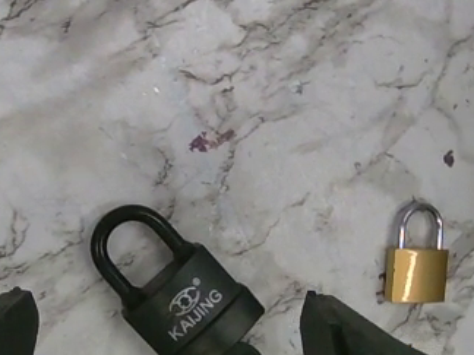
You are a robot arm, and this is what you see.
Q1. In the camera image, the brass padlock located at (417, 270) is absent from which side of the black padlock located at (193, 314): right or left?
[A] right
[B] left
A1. B

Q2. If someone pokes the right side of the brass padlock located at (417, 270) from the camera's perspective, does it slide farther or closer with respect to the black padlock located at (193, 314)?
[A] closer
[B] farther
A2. A

